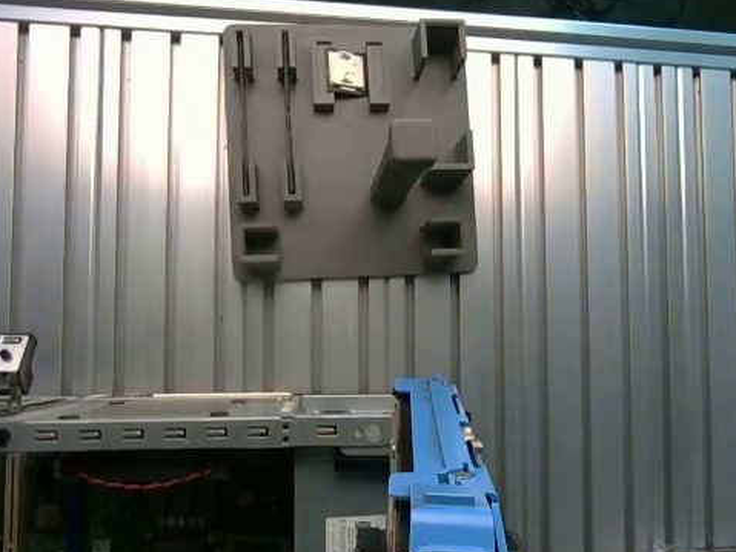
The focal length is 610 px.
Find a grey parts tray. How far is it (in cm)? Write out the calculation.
Location: (351, 146)
Endpoints: (344, 27), (356, 277)
Size in pixels = sqrt((356 - 344)**2 + (277 - 27)**2) = 250 px
Actual size ~ 21.6 cm
Distance = focal length * actual size / size in pixels = 610 * 21.6 / 250 = 52.7 cm
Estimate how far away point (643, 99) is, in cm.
57.1
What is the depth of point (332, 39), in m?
0.516
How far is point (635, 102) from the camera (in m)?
0.570
